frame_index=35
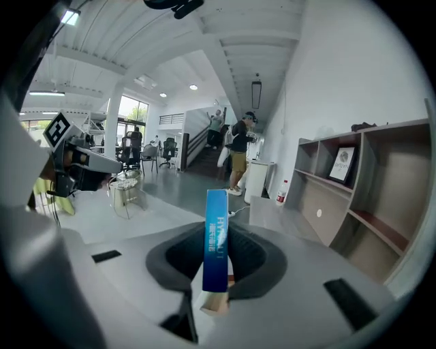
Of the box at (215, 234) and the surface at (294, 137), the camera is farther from the surface at (294, 137).
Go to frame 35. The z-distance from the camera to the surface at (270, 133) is 9.4 feet.
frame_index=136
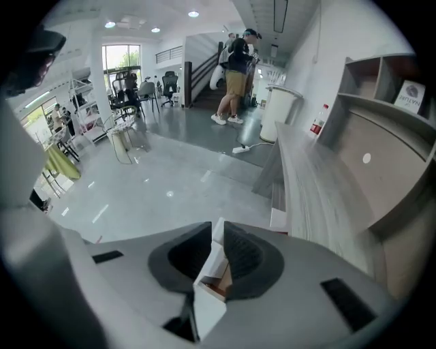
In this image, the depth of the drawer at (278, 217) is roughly 1.8 feet.
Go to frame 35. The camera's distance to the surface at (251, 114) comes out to 5.4 feet.
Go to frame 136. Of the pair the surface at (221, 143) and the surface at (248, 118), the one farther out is the surface at (248, 118).
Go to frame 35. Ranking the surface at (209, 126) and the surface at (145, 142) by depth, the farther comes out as the surface at (145, 142).
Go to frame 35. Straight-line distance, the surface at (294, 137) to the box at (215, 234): 4.8 feet.
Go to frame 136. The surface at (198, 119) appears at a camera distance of 5.8 feet.
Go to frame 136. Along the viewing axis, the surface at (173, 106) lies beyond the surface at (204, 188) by 5.8 feet.
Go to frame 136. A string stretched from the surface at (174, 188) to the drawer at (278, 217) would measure 3.1 feet.
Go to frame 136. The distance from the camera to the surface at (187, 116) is 6.2 feet.
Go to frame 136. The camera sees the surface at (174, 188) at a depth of 3.2 feet.
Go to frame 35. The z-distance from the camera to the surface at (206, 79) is 12.7 feet.
